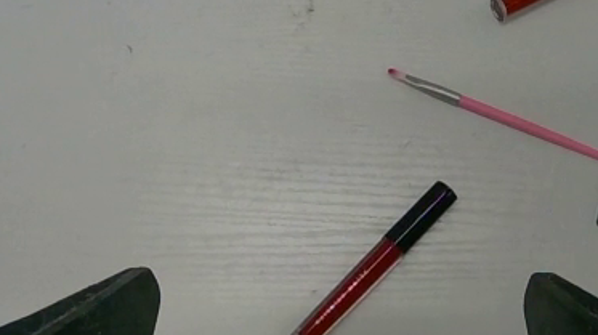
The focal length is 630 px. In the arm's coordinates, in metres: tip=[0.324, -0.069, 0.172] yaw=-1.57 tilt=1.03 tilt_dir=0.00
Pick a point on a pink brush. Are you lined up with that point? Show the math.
Pink brush: pixel (499, 113)
Going straight down, the gripper lands at: (353, 295)
Gap right in the picture ~ 0.072 m
Gap up in the picture ~ 0.089 m
Picture right, in the arm's axes = (cos(yaw), sin(yaw)) = (cos(-1.57), sin(-1.57)) = (0.001, -1.000)
Picture up, in the arm's axes = (-sin(yaw), cos(yaw)) = (1.000, 0.001)
Move = gap right * picture right + gap up * picture up = 0.072 * (0.001, -1.000) + 0.089 * (1.000, 0.001) = (0.089, -0.072) m
New position = tip + move = (0.324, -0.069) + (0.089, -0.072) = (0.413, -0.141) m
Length of the move = sqrt(0.089**2 + (-0.072)**2) = 0.114 m
Lined up (within 0.02 m)? 0.114 >= 0.02, so no
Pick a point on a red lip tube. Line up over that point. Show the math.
Red lip tube: pixel (374, 265)
Going straight down, the gripper lands at: (353, 295)
Gap right in the picture ~ 0.010 m
Gap up in the picture ~ 0.014 m
Picture right, in the arm's axes = (cos(yaw), sin(yaw)) = (cos(-1.57), sin(-1.57)) = (0.001, -1.000)
Picture up, in the arm's axes = (-sin(yaw), cos(yaw)) = (1.000, 0.001)
Move = gap right * picture right + gap up * picture up = 0.010 * (0.001, -1.000) + 0.014 * (1.000, 0.001) = (0.014, -0.010) m
New position = tip + move = (0.324, -0.069) + (0.014, -0.010) = (0.338, -0.079) m
Length of the move = sqrt(0.014**2 + (-0.010)**2) = 0.017 m
Lined up to begin with (within 0.02 m)? 0.017 < 0.02, so yes
